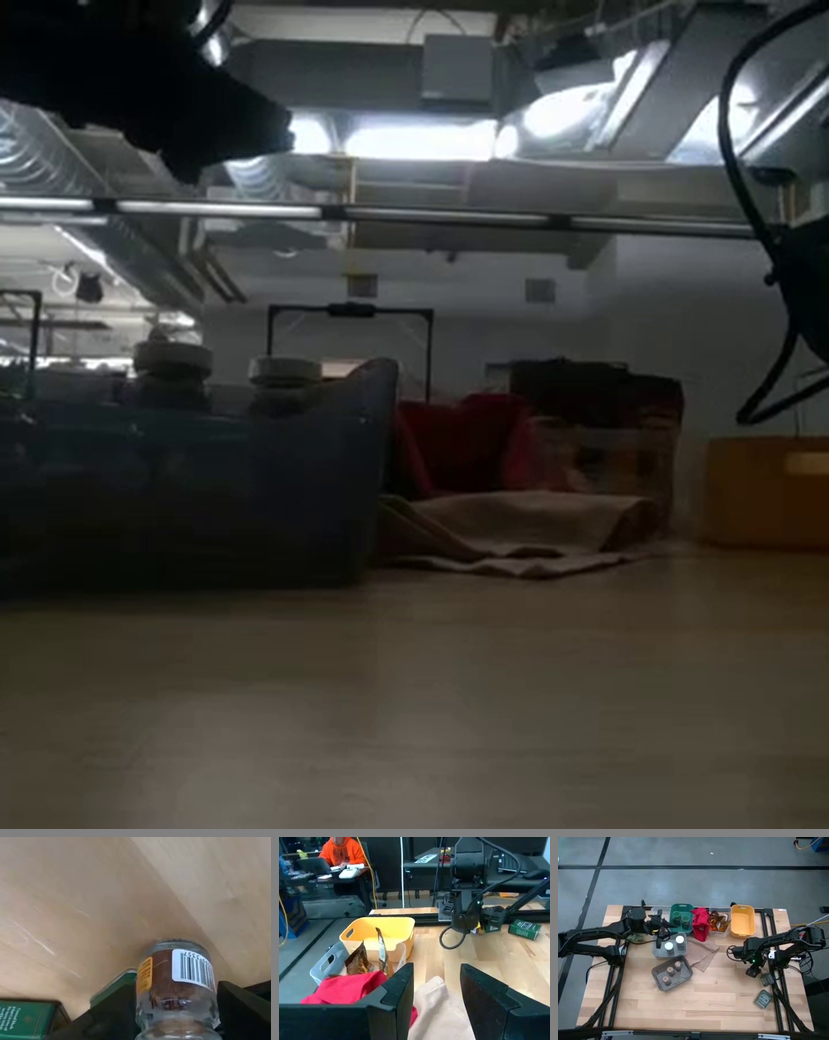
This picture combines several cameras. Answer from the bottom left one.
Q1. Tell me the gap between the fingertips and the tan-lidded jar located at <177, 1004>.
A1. 18 mm.

